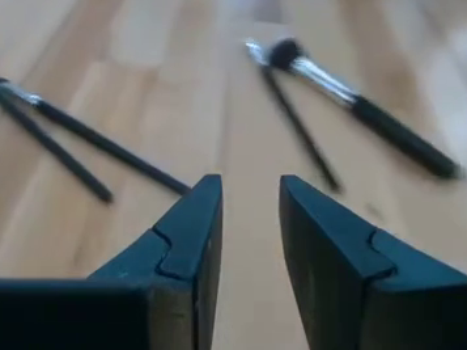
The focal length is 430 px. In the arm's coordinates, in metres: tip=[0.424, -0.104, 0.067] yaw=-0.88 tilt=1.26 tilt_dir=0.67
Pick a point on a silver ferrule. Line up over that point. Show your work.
Silver ferrule: pixel (338, 91)
Where the gripper would land: (230, 336)
Gap right in the picture ~ 0.069 m
Gap up in the picture ~ 0.146 m
Picture right, in the arm's axes = (cos(yaw), sin(yaw)) = (cos(-0.88), sin(-0.88)) = (0.637, -0.771)
Picture up, in the arm's axes = (-sin(yaw), cos(yaw)) = (0.771, 0.637)
Move = gap right * picture right + gap up * picture up = 0.069 * (0.637, -0.771) + 0.146 * (0.771, 0.637) = (0.157, 0.040) m
New position = tip + move = (0.424, -0.104) + (0.157, 0.040) = (0.581, -0.064) m
Length of the move = sqrt(0.157**2 + 0.040**2) = 0.162 m
Lined up before moving (within 0.02 m)? 0.162 >= 0.02, so no
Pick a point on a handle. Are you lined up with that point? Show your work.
Handle: pixel (376, 118)
Where the gripper would land: (230, 336)
Gap right in the picture ~ 0.086 m
Gap up in the picture ~ 0.120 m
Picture right, in the arm's axes = (cos(yaw), sin(yaw)) = (cos(-0.88), sin(-0.88)) = (0.637, -0.771)
Picture up, in the arm's axes = (-sin(yaw), cos(yaw)) = (0.771, 0.637)
Move = gap right * picture right + gap up * picture up = 0.086 * (0.637, -0.771) + 0.120 * (0.771, 0.637) = (0.147, 0.010) m
New position = tip + move = (0.424, -0.104) + (0.147, 0.010) = (0.571, -0.094) m
Length of the move = sqrt(0.147**2 + 0.010**2) = 0.147 m
Lined up (within 0.02 m)? 0.147 >= 0.02, so no
